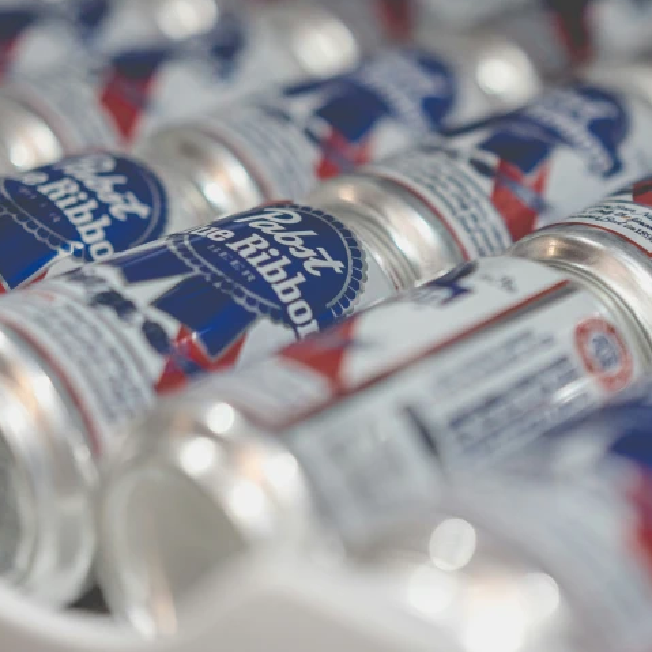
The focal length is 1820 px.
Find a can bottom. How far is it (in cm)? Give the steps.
Pixel: (161, 546)
Edges: (136, 629), (183, 473)
Apparent span = √((183 − 136)² + (629 − 473)²) = 163 px
Real span ≈ 4.0 cm
Depth = focal length × real span / apparent span = 1820 × 4.0 / 163 = 44.7 cm
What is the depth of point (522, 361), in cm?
47.1
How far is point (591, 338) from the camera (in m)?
0.492
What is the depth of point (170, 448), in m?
0.430
